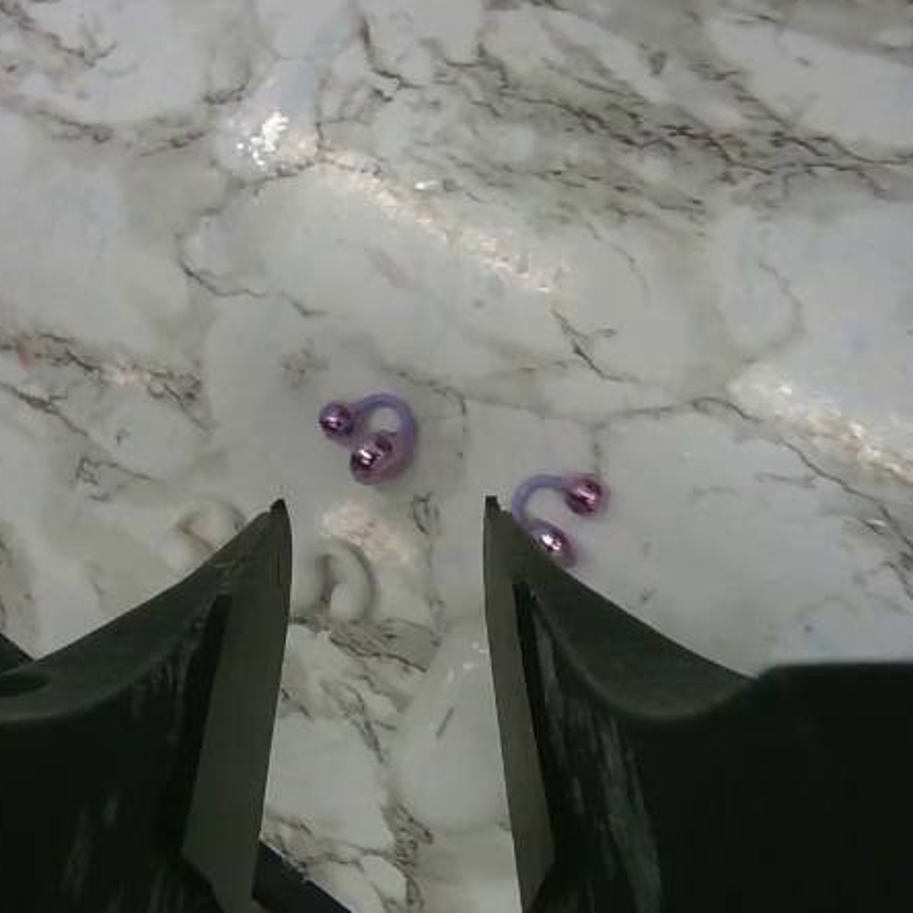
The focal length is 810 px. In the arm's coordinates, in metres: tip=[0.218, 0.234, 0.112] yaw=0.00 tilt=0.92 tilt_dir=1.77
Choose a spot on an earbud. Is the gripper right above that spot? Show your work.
Earbud: at (383, 451)
Where the gripper would land: (480, 494)
Error right in the picture: about -0.027 m
Error up in the picture: about 0.014 m
Picture right, in the arm's axes = (cos(yaw), sin(yaw)) = (cos(0.00), sin(0.00)) = (1.000, 0.000)
Picture up, in the arm's axes = (-sin(yaw), cos(yaw)) = (0.000, 1.000)
Move = error right * picture right + error up * picture up = -0.027 * (1.000, 0.000) + 0.014 * (0.000, 1.000) = (-0.027, 0.014) m
Target = tip + move = (0.218, 0.234) + (-0.027, 0.014) = (0.191, 0.248) m
Length of the move = sqrt((-0.027)^2 + 0.014^2) = 0.030 m
Lined up (within 0.02 m)? 0.030 >= 0.02, so no
